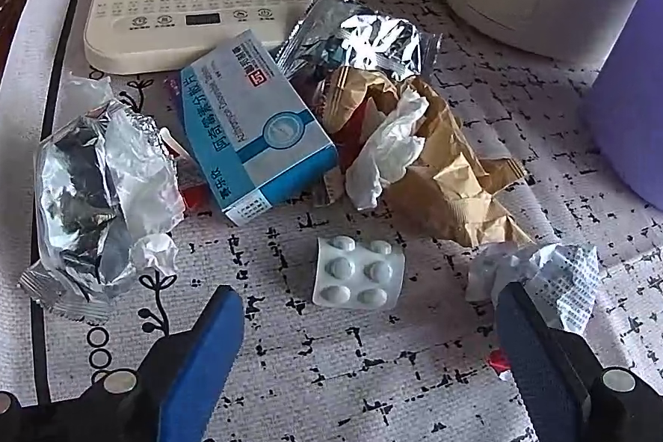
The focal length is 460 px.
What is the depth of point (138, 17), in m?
0.276
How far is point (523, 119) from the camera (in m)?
0.348
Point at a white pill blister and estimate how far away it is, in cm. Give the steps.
Position in the image: (358, 271)
Edges: (316, 269), (403, 279)
Span in the image = √((403 - 316)² + (279 - 269)²) = 88 px
Physical span ≈ 4.2 cm
Depth = focal length · physical span / span in the image = 460 · 4.2 / 88 = 22.0 cm
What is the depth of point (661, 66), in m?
0.265
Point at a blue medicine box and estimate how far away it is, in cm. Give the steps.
Position in the image: (256, 128)
Edges: (197, 160), (296, 93)
Span in the image = √((296 - 197)² + (160 - 93)²) = 120 px
Physical span ≈ 6.3 cm
Depth = focal length · physical span / span in the image = 460 · 6.3 / 120 = 24.1 cm
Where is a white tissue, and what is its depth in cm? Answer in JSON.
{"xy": [386, 154], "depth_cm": 22.4}
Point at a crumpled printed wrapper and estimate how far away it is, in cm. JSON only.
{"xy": [547, 274], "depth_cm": 18.4}
